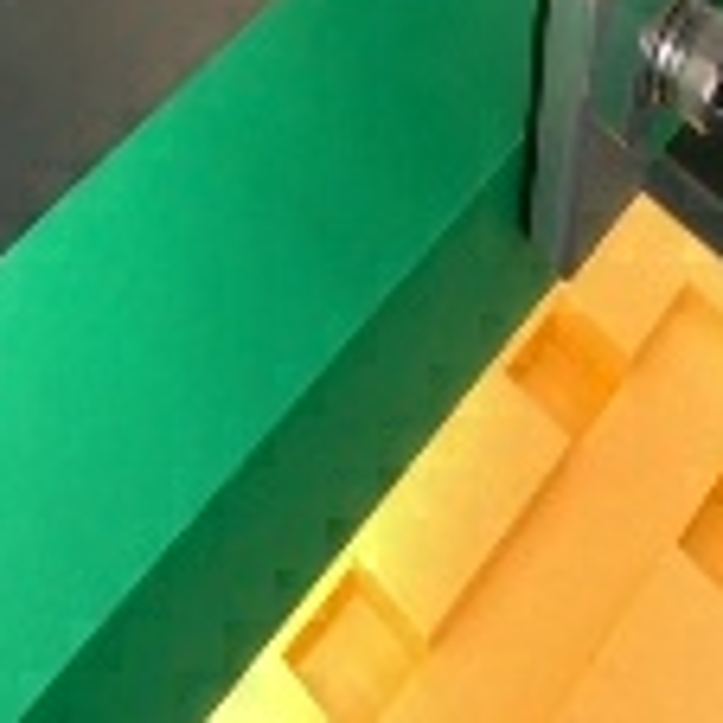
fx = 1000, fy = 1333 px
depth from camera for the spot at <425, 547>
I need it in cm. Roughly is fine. 31 cm
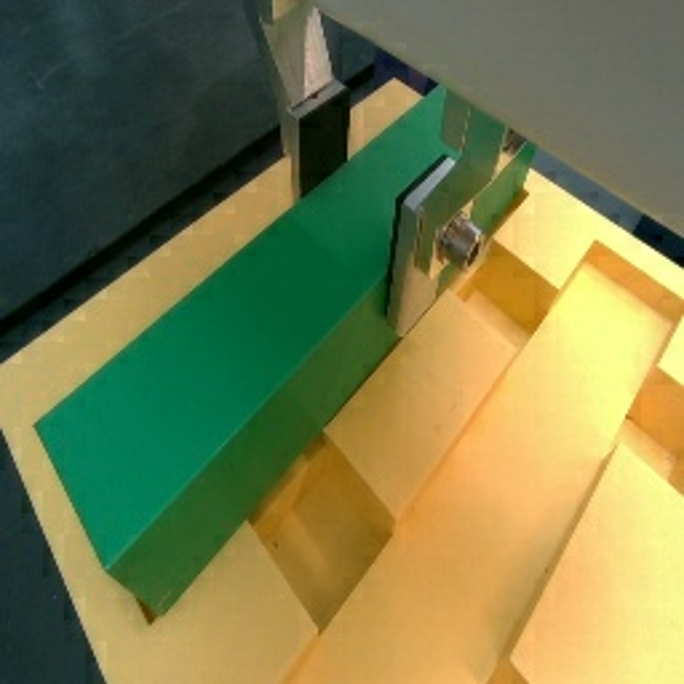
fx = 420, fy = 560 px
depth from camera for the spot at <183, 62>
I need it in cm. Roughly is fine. 26 cm
